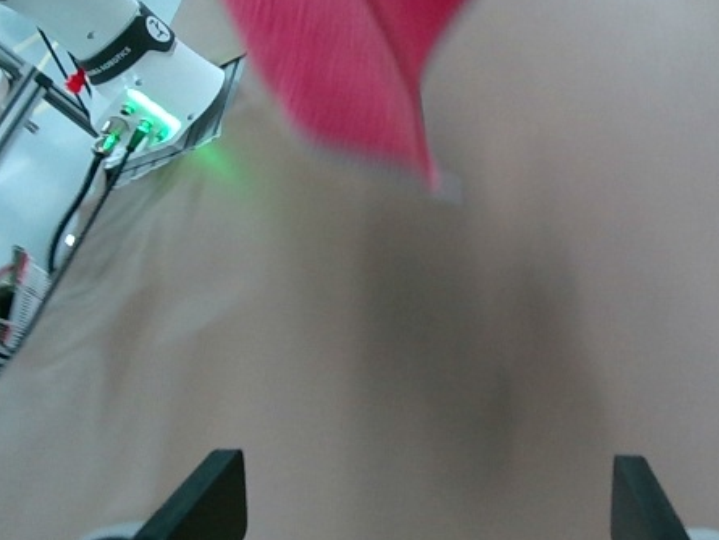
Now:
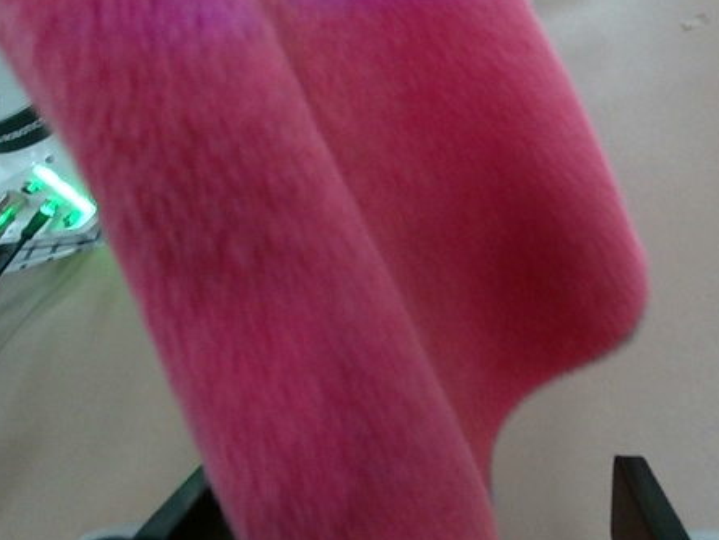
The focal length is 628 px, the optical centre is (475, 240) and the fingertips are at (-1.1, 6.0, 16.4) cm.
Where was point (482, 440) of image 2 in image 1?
[413, 74]
